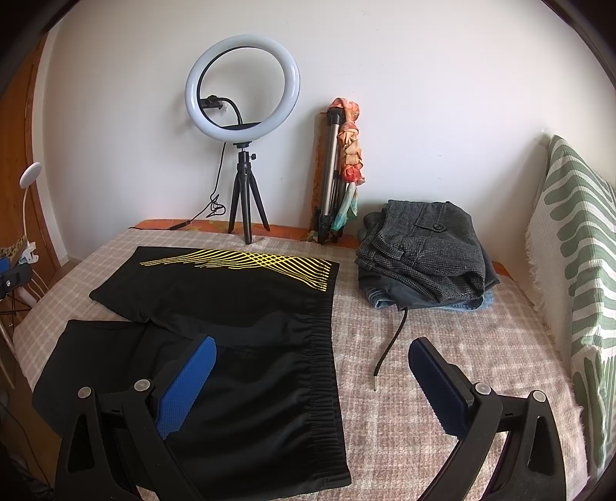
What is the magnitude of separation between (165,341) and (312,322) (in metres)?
0.203

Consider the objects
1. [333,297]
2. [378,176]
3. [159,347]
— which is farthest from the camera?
[378,176]

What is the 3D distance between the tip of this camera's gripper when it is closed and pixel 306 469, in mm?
146

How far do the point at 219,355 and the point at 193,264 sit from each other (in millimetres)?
238

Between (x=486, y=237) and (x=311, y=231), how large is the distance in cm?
47.8

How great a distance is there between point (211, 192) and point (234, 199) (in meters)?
0.144

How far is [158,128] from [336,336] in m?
0.739

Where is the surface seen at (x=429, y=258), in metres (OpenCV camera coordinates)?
(0.181, -0.015, 0.332)

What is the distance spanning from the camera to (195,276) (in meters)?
0.399

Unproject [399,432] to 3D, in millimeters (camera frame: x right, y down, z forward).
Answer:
(95, 176, 198)

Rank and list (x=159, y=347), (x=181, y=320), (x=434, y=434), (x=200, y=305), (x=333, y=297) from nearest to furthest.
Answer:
(x=434, y=434) → (x=159, y=347) → (x=181, y=320) → (x=200, y=305) → (x=333, y=297)

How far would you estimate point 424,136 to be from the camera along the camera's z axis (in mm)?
426

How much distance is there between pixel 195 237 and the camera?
0.541m

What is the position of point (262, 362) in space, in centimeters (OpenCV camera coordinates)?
(-5.7, 11.1, 26.2)

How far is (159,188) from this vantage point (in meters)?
0.625

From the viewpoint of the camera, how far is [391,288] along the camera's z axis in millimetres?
336

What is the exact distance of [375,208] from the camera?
1.790 ft

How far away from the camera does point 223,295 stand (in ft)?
1.167

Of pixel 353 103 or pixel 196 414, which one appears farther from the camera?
pixel 353 103

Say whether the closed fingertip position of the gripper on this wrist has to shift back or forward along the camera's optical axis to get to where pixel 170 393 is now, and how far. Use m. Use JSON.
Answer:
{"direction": "back", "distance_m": 0.068}

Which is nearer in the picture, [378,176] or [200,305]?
[200,305]

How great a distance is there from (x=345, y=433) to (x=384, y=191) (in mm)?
494

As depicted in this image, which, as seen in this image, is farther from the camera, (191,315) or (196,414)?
(191,315)

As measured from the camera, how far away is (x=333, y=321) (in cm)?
33.8

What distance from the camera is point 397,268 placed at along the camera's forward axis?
0.343 metres

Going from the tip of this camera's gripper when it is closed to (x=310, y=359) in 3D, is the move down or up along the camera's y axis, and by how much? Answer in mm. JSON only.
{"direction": "down", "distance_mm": 71}

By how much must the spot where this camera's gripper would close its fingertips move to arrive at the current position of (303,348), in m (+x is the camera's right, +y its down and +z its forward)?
(-0.011, 0.062, 0.150)
